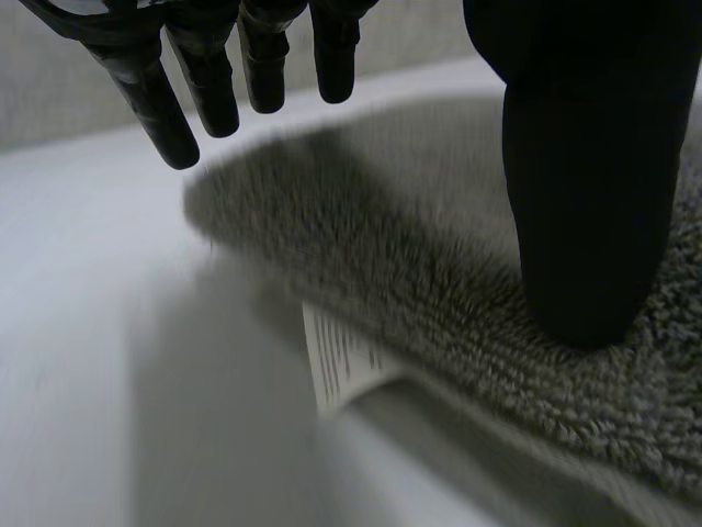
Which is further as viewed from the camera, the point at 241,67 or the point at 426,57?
the point at 426,57

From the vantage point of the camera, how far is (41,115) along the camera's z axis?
0.54 m

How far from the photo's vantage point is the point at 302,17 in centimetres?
64.7

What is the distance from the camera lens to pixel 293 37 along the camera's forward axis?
2.142ft

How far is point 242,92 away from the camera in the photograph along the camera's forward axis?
64.8 centimetres

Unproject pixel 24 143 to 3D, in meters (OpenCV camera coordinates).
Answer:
(-0.417, -0.158, 0.543)

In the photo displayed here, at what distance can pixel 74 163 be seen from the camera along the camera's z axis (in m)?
0.49

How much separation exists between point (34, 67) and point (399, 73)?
536 mm

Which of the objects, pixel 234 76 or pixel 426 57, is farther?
pixel 426 57

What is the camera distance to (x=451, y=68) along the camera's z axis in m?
0.77

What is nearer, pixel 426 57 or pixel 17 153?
pixel 17 153

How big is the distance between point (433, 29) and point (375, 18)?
0.12 m

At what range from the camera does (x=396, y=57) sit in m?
0.75

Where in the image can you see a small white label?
(341, 358)

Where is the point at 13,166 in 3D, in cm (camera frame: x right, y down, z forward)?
(-39.2, -11.7, 49.4)

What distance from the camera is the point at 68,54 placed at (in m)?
0.53

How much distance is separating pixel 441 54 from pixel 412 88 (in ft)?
0.59

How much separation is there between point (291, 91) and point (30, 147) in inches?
14.42
